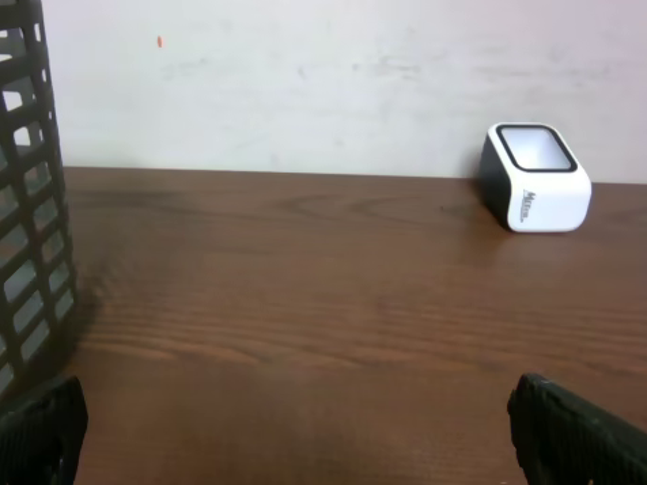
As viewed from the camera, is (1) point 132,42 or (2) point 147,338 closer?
(2) point 147,338

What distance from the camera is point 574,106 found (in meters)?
0.590

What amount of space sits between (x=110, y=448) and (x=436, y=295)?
278mm

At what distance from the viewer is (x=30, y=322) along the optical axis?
27.1 cm

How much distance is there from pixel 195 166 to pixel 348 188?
0.727 feet

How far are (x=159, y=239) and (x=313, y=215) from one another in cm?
17.2

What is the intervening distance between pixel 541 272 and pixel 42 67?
43.6cm

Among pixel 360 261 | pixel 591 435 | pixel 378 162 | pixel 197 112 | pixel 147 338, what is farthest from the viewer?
pixel 378 162

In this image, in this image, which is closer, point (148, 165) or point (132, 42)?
point (132, 42)

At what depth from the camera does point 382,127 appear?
0.597 metres

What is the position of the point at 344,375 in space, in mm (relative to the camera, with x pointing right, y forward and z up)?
(14, 310, -93)

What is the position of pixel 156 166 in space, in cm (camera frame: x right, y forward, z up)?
(-23.8, 61.5, 10.9)

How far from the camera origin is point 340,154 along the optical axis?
24.19 inches

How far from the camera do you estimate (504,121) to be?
0.597 m

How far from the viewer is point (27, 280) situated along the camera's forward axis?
271 millimetres

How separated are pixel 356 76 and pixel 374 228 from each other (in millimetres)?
208

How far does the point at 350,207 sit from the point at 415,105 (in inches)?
6.71

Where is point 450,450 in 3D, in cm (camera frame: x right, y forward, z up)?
(7.5, 26.7, -12.4)

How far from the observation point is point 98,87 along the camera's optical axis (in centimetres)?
55.6

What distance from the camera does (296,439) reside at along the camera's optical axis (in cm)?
26.5

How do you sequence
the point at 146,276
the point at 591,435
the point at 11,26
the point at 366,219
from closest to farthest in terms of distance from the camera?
the point at 591,435 < the point at 11,26 < the point at 146,276 < the point at 366,219

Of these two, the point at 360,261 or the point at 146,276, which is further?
the point at 360,261

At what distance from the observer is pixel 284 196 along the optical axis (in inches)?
21.56
